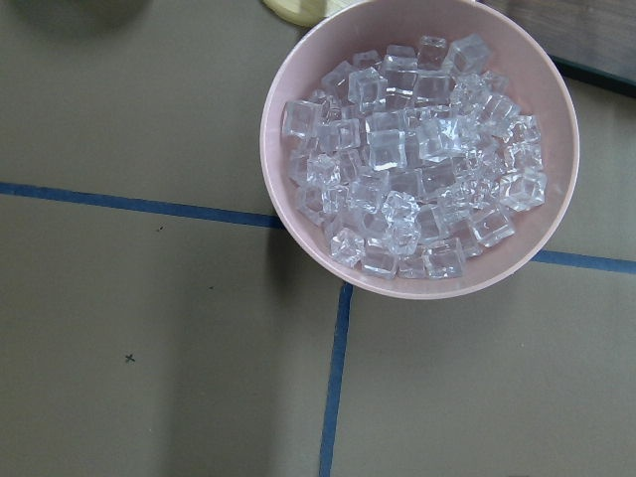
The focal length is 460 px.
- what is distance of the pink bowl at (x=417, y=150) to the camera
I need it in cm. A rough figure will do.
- Around 32 centimetres.
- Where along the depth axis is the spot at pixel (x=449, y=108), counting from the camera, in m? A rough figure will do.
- Maybe 0.33 metres.
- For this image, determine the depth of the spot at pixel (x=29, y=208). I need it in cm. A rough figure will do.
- Roughly 38 centimetres.
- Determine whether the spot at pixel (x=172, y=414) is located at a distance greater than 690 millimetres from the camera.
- No.
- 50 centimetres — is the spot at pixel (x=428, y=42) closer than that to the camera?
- Yes.
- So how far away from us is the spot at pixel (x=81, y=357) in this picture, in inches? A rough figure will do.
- I'd estimate 15 inches.
